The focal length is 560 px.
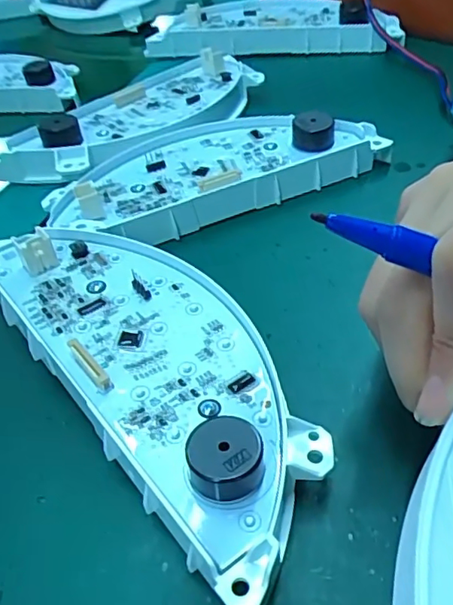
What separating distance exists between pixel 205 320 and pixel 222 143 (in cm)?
13.9

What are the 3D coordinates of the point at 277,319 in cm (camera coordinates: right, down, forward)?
(2.0, 0.7, 22.1)

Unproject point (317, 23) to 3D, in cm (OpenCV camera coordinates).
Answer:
(6.9, -20.6, 43.3)

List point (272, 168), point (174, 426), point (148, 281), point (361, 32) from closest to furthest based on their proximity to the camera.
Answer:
point (174, 426) → point (148, 281) → point (272, 168) → point (361, 32)

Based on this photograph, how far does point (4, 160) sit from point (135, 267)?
135 mm

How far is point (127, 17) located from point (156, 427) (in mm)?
480

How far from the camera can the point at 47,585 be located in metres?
0.153

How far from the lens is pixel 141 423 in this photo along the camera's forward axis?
16.9 cm

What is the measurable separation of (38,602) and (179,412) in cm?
6.5

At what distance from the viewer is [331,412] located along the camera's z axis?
18.4 cm

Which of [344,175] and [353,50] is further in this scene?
[353,50]

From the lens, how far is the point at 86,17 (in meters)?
0.558

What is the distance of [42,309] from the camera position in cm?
20.8

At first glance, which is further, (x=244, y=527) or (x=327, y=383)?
(x=327, y=383)

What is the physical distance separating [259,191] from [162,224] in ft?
0.162

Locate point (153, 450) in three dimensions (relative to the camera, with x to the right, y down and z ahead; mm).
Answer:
(-21, 43, 161)

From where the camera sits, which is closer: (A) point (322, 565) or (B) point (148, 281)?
(A) point (322, 565)

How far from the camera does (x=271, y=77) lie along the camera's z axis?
42.8 centimetres

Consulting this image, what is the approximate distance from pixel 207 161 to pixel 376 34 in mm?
196

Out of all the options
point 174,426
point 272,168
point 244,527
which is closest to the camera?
point 244,527

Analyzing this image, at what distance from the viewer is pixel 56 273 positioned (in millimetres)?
222

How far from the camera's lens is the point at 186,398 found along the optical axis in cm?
17.4

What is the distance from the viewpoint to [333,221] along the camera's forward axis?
138 millimetres
